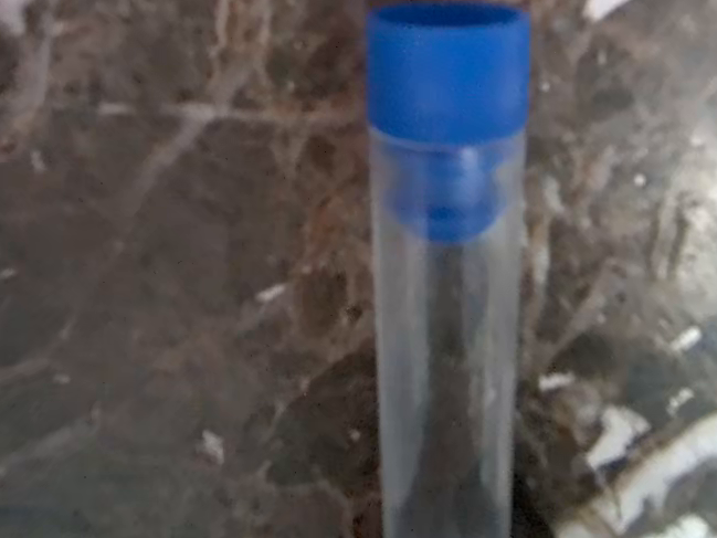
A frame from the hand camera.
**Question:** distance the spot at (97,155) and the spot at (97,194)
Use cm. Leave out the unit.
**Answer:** 0.5

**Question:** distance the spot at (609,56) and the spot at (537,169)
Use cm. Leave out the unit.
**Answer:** 1.4

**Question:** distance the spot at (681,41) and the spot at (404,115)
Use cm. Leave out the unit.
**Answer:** 3.0

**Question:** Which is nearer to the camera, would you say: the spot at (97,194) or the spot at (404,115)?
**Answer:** spot at (404,115)

